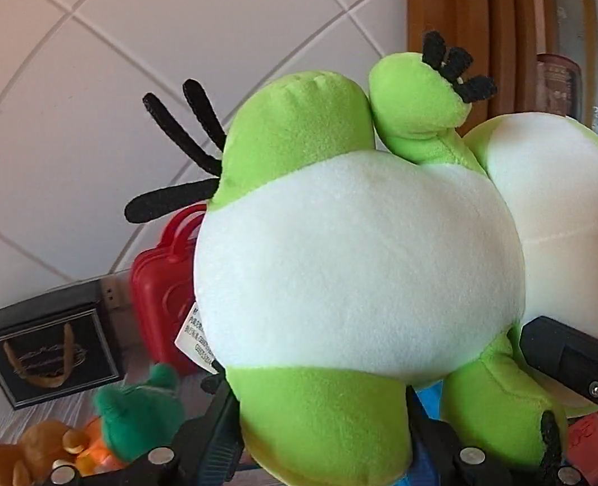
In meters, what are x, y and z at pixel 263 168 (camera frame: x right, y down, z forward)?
(-0.010, -0.021, 0.094)

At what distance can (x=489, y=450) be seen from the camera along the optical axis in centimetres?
6.9

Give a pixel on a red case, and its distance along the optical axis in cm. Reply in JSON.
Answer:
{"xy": [162, 274], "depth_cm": 51.3}

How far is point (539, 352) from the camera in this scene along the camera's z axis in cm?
8.6

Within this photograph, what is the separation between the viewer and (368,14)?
688 mm

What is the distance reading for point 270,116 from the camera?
9.0 cm

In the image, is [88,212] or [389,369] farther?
[88,212]

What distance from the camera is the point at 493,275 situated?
88 mm

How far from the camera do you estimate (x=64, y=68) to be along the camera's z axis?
0.47 metres

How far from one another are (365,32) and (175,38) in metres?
0.42

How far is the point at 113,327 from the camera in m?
0.65

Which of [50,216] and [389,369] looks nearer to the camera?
[389,369]

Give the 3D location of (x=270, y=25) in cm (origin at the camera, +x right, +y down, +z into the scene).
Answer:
(-6.2, -45.6, 61.4)

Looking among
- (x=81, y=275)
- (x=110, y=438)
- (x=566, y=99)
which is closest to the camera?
(x=110, y=438)

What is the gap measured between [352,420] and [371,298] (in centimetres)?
3.1

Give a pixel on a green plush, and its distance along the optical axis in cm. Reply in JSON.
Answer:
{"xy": [140, 409], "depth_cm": 33.1}

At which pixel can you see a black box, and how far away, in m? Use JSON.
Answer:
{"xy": [50, 347], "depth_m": 0.478}

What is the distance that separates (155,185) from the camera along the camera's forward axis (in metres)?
0.62

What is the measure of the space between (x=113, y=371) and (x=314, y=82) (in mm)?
653

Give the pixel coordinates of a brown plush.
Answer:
(28, 454)

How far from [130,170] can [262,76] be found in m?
0.32
